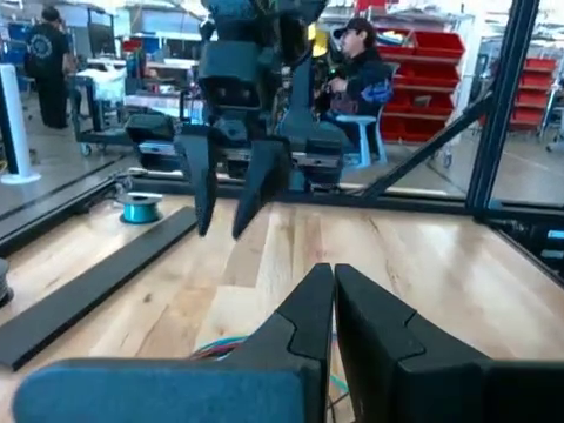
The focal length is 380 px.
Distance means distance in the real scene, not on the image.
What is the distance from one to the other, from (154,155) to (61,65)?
3.977 meters

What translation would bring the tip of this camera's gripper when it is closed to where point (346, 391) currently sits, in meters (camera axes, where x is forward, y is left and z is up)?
(0.208, -0.040, -0.132)

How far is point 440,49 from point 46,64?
3575 millimetres

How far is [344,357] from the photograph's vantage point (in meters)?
0.090

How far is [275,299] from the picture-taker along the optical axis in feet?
1.462

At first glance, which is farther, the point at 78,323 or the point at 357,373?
the point at 78,323

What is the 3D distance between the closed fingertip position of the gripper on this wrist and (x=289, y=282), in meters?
0.380

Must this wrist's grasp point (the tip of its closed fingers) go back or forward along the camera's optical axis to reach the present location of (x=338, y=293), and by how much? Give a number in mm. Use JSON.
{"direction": "back", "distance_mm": 21}

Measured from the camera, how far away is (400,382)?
0.056 meters

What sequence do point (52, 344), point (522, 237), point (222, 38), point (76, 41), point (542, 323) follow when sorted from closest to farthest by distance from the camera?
point (222, 38)
point (52, 344)
point (542, 323)
point (522, 237)
point (76, 41)

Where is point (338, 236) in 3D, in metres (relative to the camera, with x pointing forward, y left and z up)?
(0.624, -0.094, -0.042)

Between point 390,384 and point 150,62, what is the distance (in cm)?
411.6

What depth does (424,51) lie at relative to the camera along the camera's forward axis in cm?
335.9

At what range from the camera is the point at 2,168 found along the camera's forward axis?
11.821ft

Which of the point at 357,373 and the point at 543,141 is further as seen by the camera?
the point at 543,141

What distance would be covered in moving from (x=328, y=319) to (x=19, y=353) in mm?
363

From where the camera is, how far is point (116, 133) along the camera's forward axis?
377.3cm

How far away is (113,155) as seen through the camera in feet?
13.346

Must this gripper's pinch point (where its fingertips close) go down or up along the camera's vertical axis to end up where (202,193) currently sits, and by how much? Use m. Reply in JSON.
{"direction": "up", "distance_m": 0.034}

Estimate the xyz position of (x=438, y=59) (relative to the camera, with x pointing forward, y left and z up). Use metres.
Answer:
(3.361, -1.409, 1.365)

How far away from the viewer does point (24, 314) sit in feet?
1.250

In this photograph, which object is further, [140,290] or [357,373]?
[140,290]

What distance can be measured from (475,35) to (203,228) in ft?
13.101

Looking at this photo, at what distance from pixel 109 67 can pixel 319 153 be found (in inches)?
163.07

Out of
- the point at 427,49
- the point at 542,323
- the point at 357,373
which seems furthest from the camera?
the point at 427,49

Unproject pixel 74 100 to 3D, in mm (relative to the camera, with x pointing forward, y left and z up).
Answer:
(3733, 2002, 1073)

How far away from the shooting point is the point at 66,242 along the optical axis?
0.550 m
